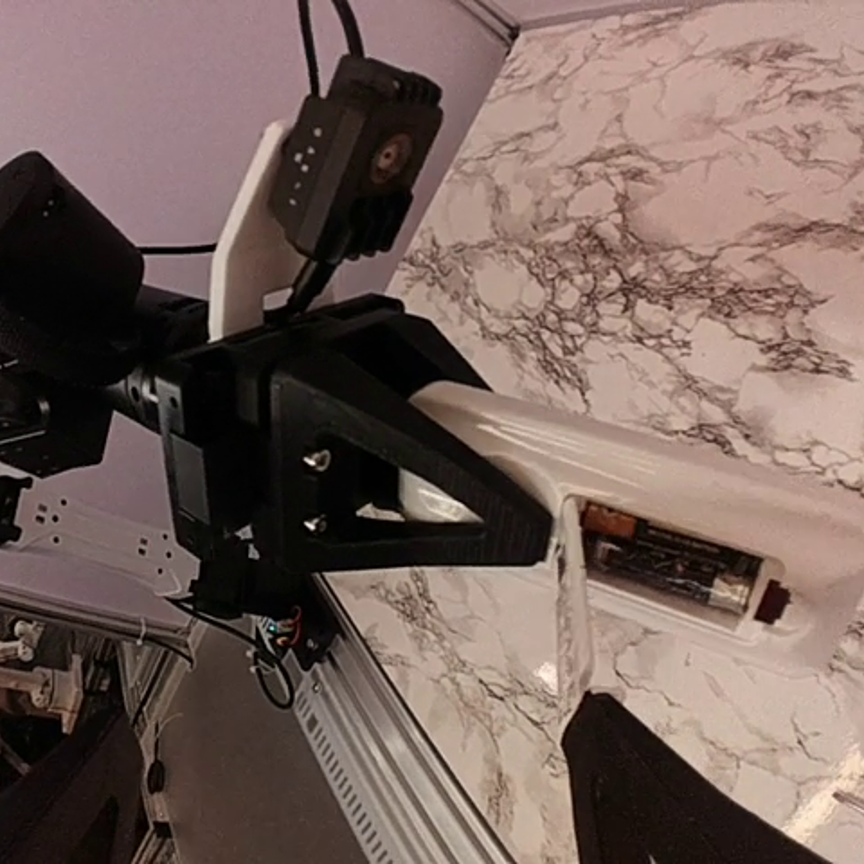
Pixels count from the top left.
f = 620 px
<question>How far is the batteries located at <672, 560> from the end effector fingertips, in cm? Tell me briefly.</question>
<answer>The gap from the gripper tips to the batteries located at <672, 560> is around 8.6 cm.</answer>
